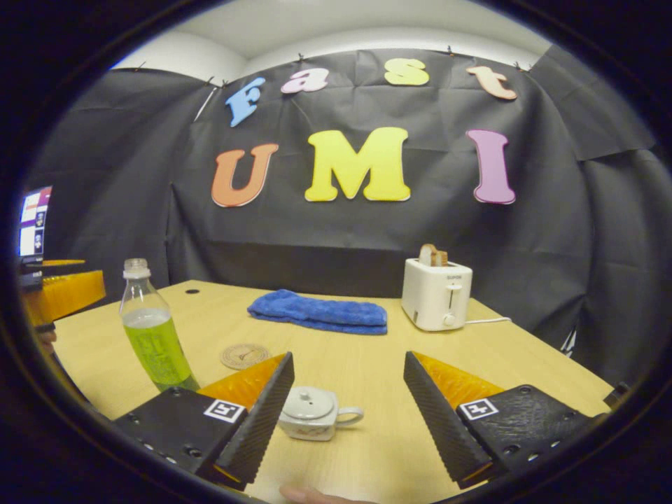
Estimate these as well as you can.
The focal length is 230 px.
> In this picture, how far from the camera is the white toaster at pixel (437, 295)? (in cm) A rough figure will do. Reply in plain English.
The distance between the lens and the white toaster at pixel (437, 295) is 43 centimetres.
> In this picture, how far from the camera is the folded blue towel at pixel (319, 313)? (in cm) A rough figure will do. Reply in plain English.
The distance between the lens and the folded blue towel at pixel (319, 313) is 50 centimetres.
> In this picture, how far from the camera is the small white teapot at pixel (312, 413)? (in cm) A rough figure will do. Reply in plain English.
The distance between the lens and the small white teapot at pixel (312, 413) is 14 centimetres.
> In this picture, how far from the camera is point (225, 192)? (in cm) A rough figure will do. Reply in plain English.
The distance between the lens and point (225, 192) is 82 centimetres.
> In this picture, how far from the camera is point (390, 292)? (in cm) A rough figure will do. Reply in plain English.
The distance between the lens and point (390, 292) is 68 centimetres.
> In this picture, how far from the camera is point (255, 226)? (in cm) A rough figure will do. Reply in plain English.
The distance between the lens and point (255, 226) is 77 centimetres.
